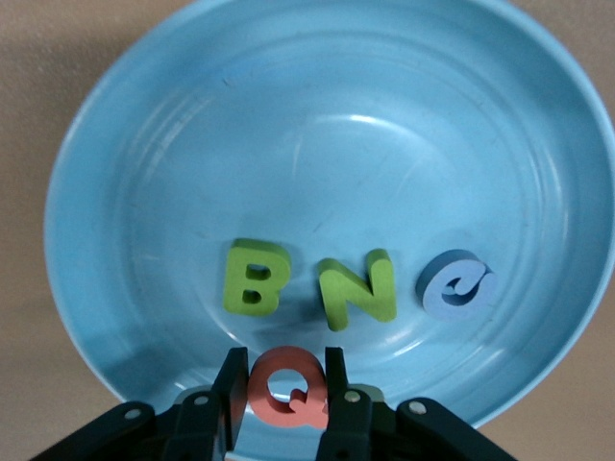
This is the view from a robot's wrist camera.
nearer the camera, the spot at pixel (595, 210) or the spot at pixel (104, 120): the spot at pixel (104, 120)
